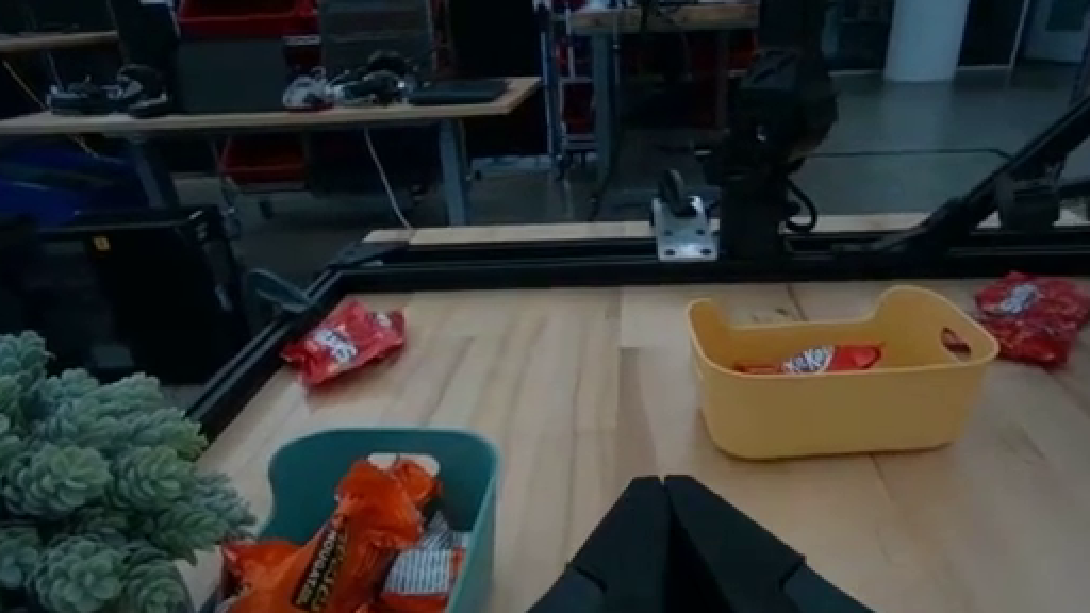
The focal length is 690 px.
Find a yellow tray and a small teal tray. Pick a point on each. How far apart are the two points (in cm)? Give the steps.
Yellow tray: at (890, 407), depth ≈ 35.2 cm
Small teal tray: at (314, 460), depth ≈ 31.1 cm
Difference in the image plane ≈ 28.0 cm
Depth difference = 35.2 - 31.1 = 4.1 cm
Straight-line distance = sqrt(difference in the image plane^2 + depth difference^2) = sqrt(28.0^2 + 4.1^2) = 28.3 cm
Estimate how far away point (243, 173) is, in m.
3.34
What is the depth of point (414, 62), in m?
2.63
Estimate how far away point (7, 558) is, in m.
0.19
